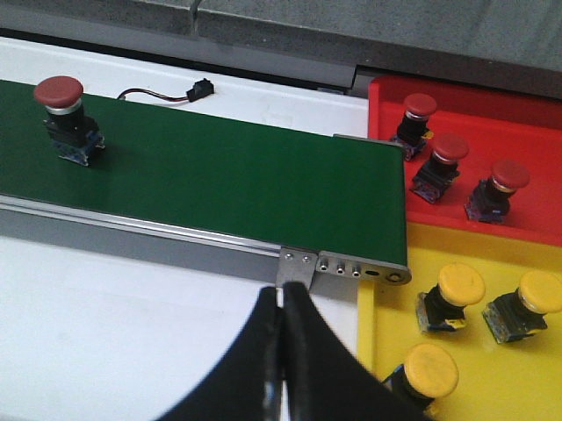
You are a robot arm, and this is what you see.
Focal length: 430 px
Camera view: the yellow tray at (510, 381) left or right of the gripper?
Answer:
right
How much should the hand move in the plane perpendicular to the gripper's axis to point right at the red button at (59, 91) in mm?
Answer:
186 to the left, 29 up
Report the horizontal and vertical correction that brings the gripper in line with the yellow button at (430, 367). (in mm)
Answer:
104 to the right, 148 down
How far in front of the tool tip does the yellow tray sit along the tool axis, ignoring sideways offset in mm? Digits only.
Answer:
204
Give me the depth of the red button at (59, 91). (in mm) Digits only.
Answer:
361
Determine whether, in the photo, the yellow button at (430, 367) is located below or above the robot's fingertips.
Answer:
below
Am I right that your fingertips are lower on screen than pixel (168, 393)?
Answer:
no
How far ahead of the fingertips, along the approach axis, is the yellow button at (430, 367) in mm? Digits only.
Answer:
150
